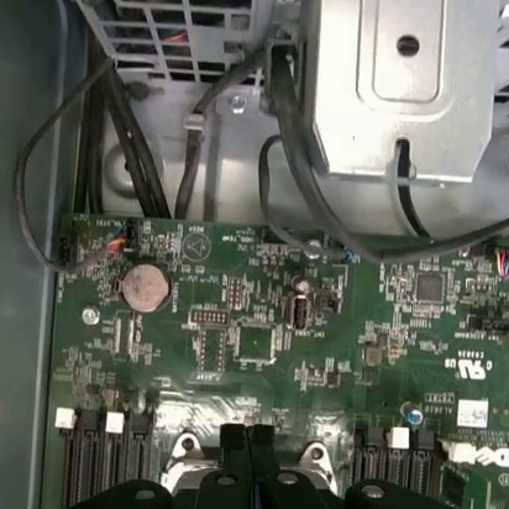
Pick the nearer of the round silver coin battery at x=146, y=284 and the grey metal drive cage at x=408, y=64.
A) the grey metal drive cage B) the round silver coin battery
A
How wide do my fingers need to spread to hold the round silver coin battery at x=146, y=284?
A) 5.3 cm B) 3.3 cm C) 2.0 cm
C
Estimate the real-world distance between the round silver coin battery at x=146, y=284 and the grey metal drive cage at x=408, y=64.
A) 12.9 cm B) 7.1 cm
A
